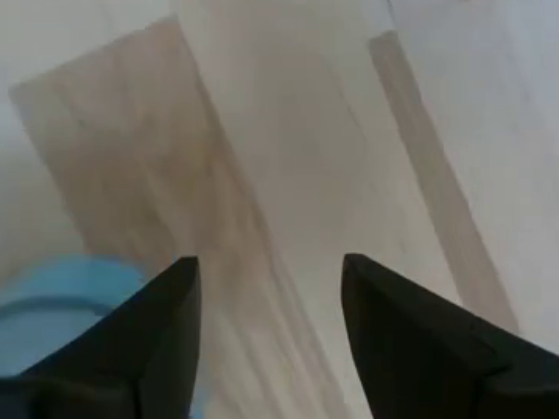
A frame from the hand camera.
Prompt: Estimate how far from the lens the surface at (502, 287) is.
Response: ~15.5 centimetres.

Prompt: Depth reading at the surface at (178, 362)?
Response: ~7.7 centimetres.

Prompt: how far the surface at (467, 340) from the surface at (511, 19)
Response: ~10.4 centimetres.

